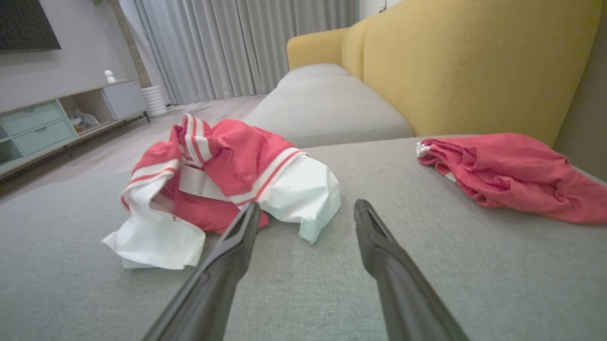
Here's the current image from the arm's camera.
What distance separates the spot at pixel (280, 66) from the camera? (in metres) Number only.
3.38
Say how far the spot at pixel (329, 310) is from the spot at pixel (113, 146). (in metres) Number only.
2.66
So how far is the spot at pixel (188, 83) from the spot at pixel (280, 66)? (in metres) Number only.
1.43
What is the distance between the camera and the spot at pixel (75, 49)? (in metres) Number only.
2.23
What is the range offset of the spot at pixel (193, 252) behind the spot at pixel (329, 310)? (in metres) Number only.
0.05
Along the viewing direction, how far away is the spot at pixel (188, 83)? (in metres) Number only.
3.52
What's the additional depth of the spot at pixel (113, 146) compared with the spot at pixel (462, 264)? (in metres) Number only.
1.91
